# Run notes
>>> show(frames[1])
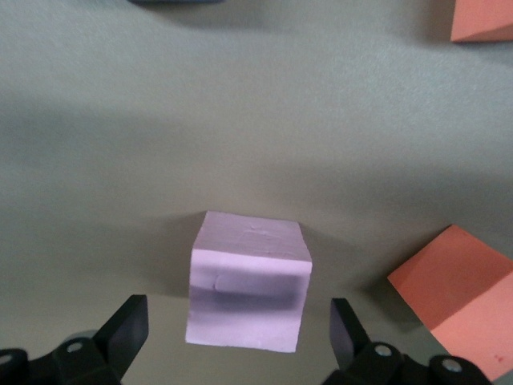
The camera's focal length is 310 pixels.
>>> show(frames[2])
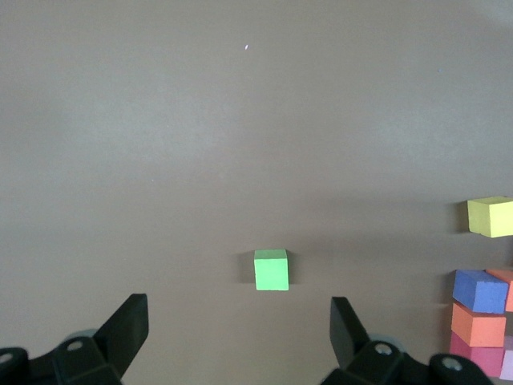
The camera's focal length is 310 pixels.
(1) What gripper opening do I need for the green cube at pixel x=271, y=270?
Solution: About 6.1 centimetres
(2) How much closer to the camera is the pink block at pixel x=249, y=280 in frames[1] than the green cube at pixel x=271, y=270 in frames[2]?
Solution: 40.1 centimetres
